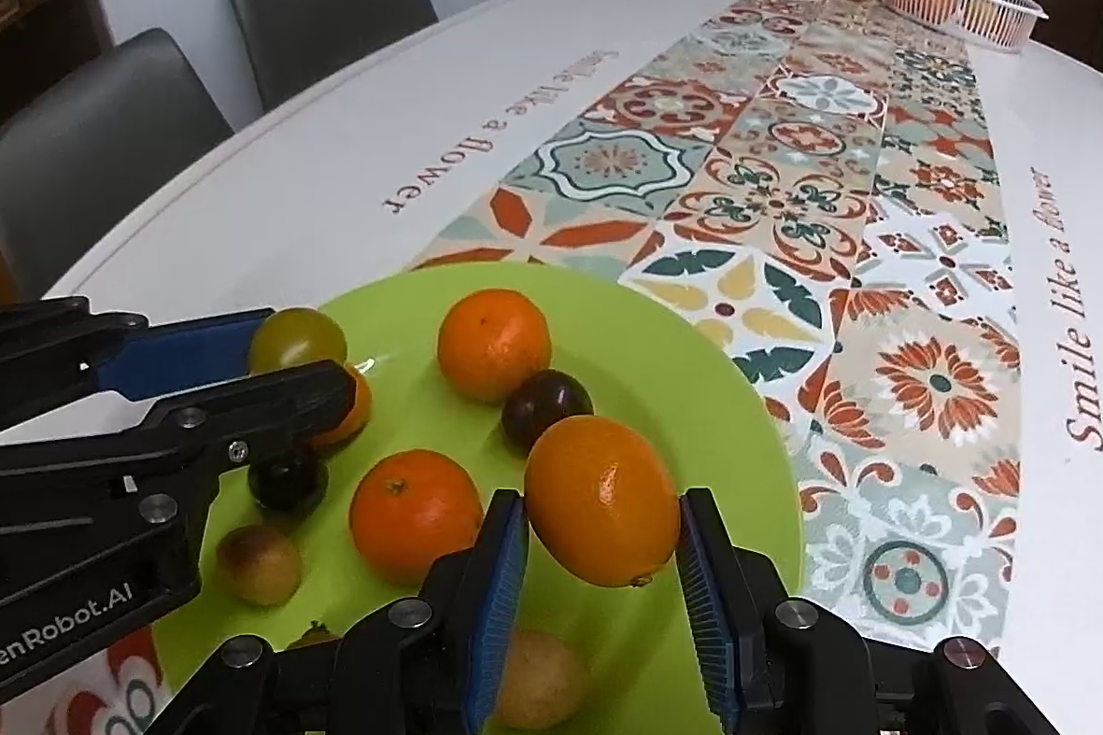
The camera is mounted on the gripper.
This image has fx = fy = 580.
The span of the orange from edge to edge is 0.030 meters.
In the comparison between the orange and the tomato, the closer to the camera is the orange.
